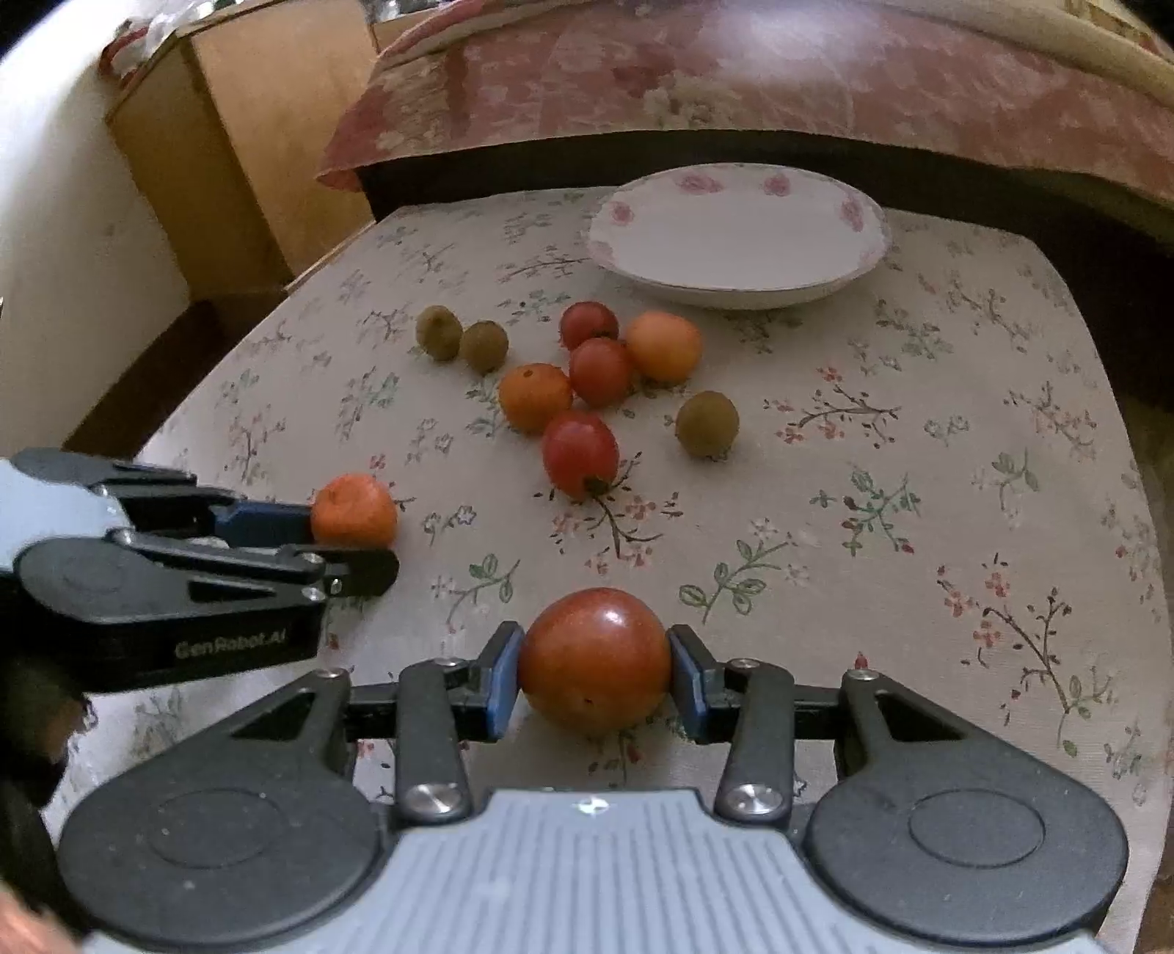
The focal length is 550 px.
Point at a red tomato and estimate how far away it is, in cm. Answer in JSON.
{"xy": [580, 452], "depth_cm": 19.7}
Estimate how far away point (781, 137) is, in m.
0.306
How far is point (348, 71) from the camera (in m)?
0.654
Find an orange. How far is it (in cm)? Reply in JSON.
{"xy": [532, 392], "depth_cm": 22.4}
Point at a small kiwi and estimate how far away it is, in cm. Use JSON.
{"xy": [438, 329], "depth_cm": 27.2}
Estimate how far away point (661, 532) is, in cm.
19.7
